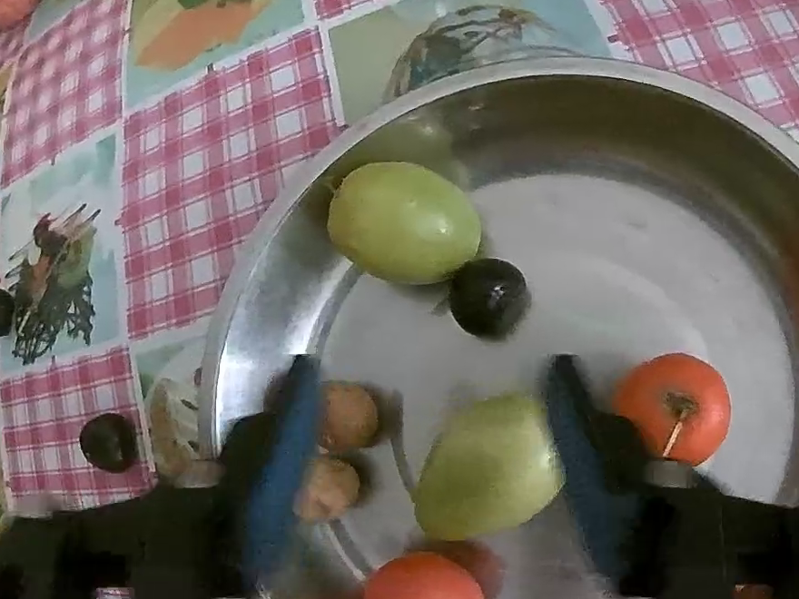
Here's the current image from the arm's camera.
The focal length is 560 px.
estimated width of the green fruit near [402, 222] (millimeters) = 48
